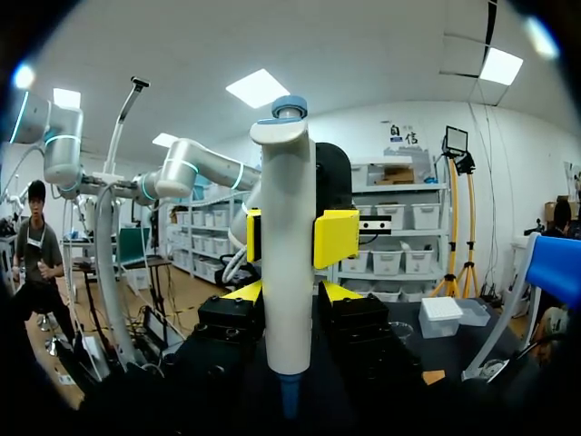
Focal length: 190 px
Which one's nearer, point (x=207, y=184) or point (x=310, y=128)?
point (x=310, y=128)
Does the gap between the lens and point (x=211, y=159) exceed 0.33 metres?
yes
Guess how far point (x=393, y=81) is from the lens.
1.63 metres
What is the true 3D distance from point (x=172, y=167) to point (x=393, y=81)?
2.36 metres
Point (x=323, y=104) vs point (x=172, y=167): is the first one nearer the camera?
no
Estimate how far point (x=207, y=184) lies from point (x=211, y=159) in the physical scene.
3.22 metres
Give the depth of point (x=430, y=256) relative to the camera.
1.34 metres
